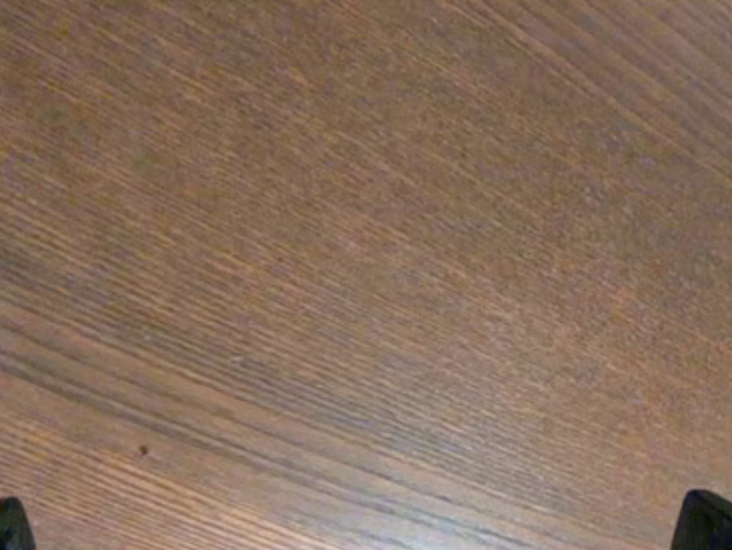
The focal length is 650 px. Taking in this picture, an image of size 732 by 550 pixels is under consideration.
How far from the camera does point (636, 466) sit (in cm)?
24.4

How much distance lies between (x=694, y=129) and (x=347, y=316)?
5.62 inches

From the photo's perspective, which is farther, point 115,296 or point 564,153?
point 564,153

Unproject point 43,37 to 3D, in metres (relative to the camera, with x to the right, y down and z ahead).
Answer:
(-0.094, -0.069, 0.189)

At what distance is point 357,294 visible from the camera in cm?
21.6

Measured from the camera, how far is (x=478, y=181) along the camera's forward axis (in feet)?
0.73

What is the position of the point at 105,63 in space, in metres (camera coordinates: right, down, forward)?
(-0.077, -0.062, 0.194)

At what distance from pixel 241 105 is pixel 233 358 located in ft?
0.26

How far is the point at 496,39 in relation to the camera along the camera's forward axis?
0.22 meters

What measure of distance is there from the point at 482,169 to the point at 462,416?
8.5 centimetres

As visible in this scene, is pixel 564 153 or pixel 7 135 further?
pixel 564 153

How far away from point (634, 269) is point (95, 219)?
184 millimetres

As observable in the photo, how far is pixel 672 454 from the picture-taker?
0.809ft

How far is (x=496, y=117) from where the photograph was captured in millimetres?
221

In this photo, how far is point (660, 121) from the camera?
0.23 meters

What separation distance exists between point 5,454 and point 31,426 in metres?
0.01

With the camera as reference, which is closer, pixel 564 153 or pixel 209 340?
pixel 209 340

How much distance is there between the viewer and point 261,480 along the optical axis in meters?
0.21

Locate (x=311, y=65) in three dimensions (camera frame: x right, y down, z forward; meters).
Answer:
(-0.017, -0.066, 0.206)

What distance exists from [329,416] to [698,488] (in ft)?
0.49

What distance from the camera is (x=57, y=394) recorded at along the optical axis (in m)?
0.20
